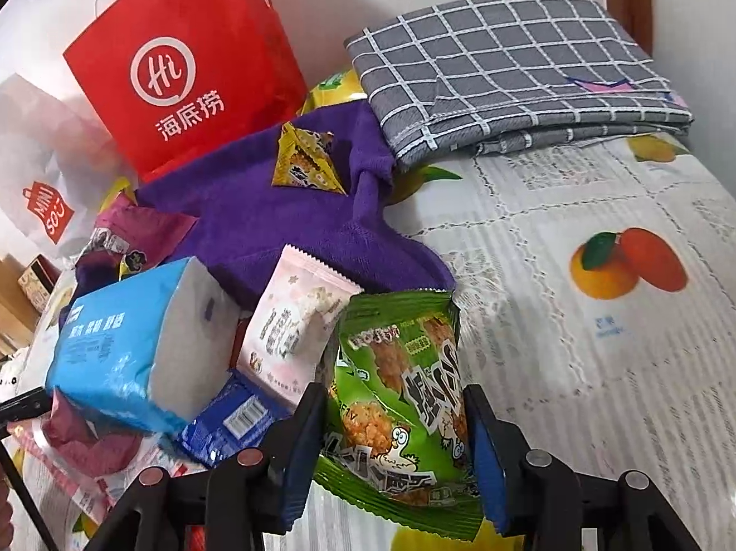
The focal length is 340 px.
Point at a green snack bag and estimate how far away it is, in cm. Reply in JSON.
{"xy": [395, 454], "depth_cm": 9.2}
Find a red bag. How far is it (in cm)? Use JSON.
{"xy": [188, 65], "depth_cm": 23.5}
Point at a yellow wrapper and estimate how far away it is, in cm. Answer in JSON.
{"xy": [302, 161], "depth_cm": 23.2}
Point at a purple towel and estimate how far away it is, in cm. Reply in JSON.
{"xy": [240, 233], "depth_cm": 25.9}
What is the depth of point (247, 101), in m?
0.29
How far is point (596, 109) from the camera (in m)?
0.22
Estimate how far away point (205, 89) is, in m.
0.26
